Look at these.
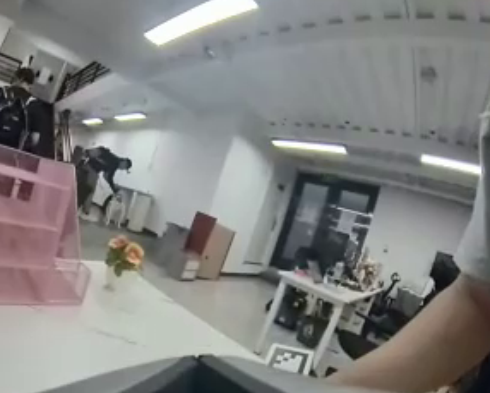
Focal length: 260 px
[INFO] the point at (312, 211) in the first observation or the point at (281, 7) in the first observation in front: The point at (281, 7) in the first observation.
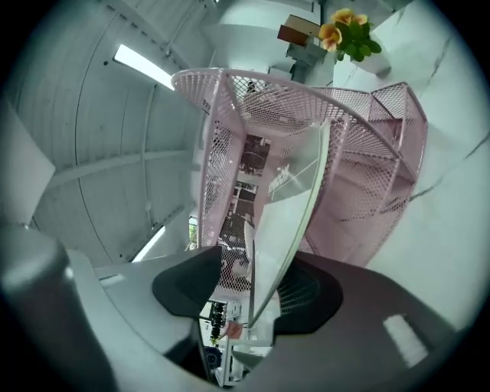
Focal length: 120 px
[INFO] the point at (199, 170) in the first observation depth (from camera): 4.1m.
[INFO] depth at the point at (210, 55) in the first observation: 2.4m.
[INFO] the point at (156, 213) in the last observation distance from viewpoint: 2.4m.
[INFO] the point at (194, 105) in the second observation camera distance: 2.5m.
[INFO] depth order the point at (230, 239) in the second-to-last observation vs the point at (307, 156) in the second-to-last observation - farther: The point at (307, 156) in the second-to-last observation.
